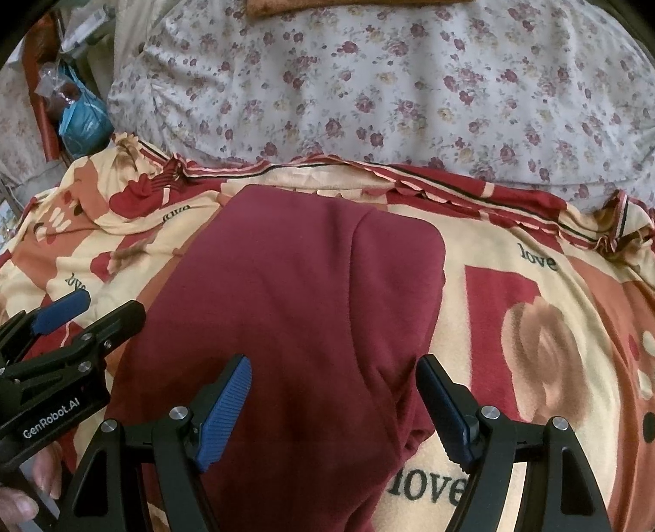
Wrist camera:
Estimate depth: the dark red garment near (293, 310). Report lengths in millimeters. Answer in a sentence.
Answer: From the viewpoint of this photo, the dark red garment near (293, 310) is 134 millimeters away.
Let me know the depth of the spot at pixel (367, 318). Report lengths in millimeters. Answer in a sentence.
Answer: The distance from the camera to the spot at pixel (367, 318) is 124 millimeters.
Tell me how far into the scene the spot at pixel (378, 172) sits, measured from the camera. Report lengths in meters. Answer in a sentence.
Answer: The distance between the lens and the spot at pixel (378, 172) is 0.344 meters.
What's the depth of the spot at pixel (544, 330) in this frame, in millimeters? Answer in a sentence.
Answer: The camera sees the spot at pixel (544, 330) at a depth of 166 millimeters.
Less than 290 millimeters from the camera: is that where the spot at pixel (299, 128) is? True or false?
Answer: False
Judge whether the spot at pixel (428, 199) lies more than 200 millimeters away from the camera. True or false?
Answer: True
